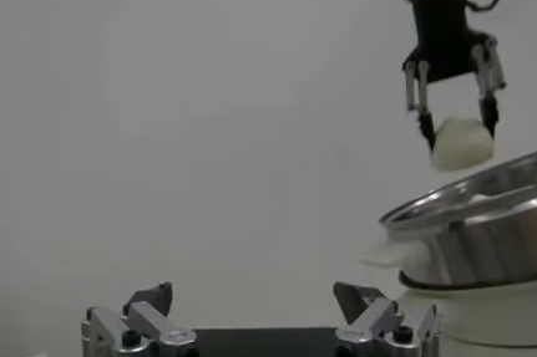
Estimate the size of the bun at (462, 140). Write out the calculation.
Physical span ~ 5.5 cm
Edge pixels: (462, 117), (462, 168)
Apparent span = 168 - 117 = 51 px
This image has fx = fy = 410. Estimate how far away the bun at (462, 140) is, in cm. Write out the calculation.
Depth = focal length * physical span / apparent span = 410 * 5.5 / 51 = 44.2 cm
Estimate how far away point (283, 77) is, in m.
0.705
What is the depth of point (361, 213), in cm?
71.2
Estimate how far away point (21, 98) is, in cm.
72.7
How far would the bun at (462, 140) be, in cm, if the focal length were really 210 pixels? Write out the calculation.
Depth = focal length * physical span / apparent span = 210 * 5.5 / 51 = 22.6 cm
